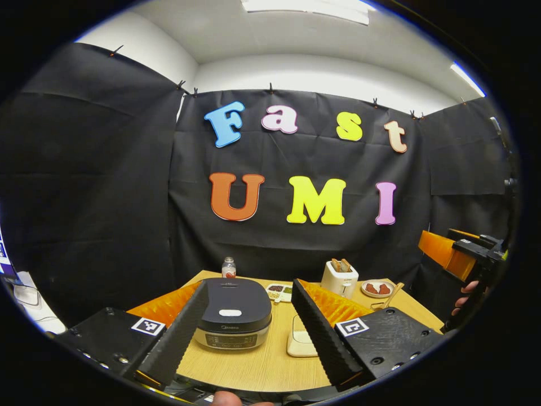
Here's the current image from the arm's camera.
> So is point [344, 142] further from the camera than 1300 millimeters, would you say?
no
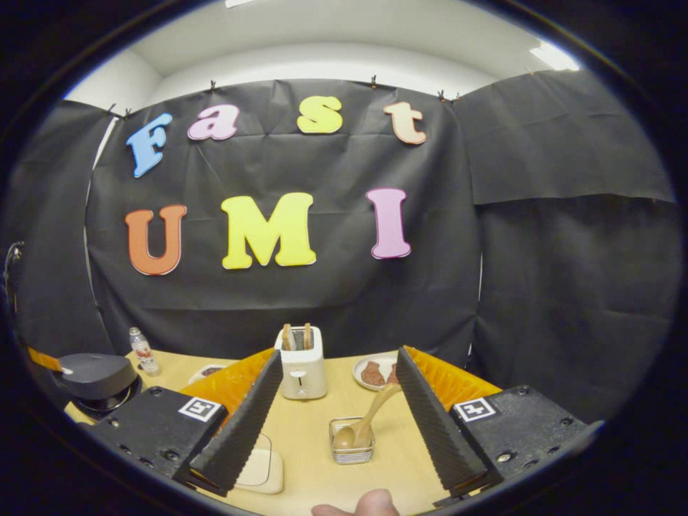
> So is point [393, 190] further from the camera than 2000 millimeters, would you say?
no
